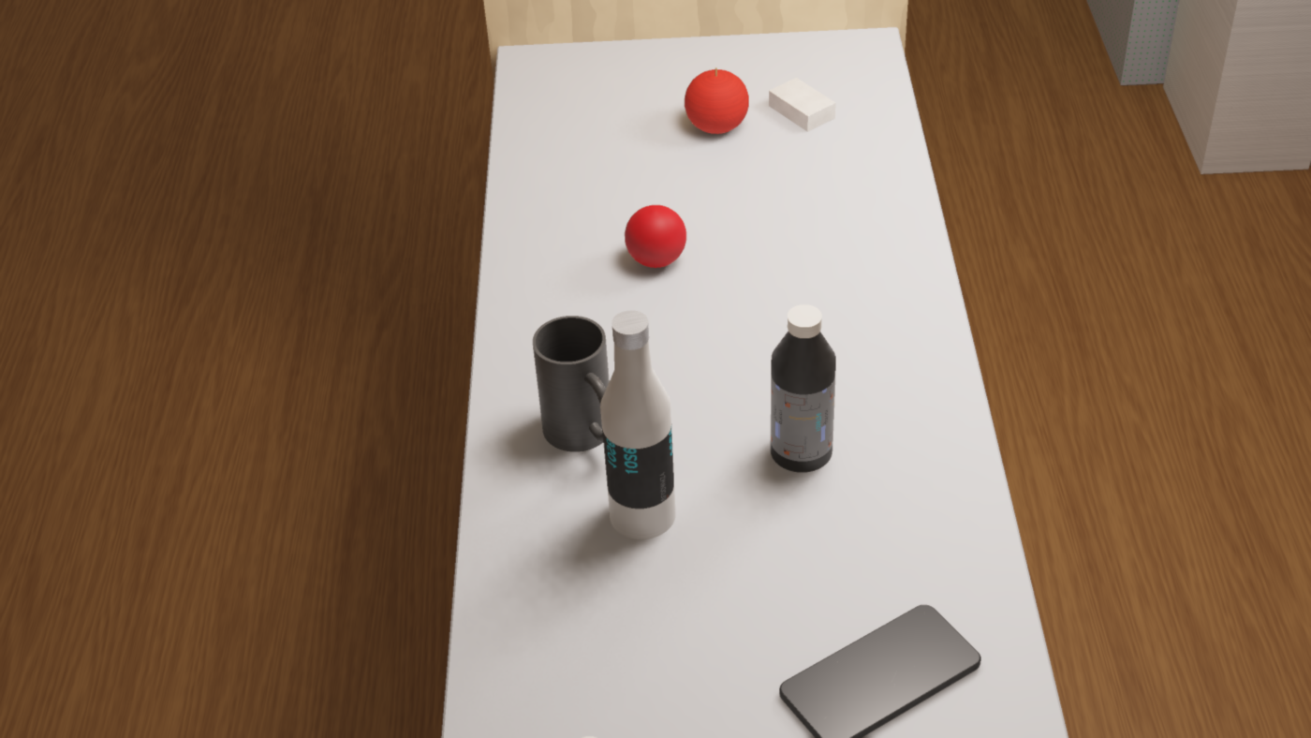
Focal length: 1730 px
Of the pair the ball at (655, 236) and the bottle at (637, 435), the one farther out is the ball.
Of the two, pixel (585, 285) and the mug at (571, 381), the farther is pixel (585, 285).
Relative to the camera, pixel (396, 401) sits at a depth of 2.8 metres.
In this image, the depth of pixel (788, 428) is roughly 1.6 metres.
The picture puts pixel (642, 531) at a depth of 1.5 metres.
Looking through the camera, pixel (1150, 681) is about 2.3 metres away.
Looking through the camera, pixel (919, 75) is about 3.4 metres away.
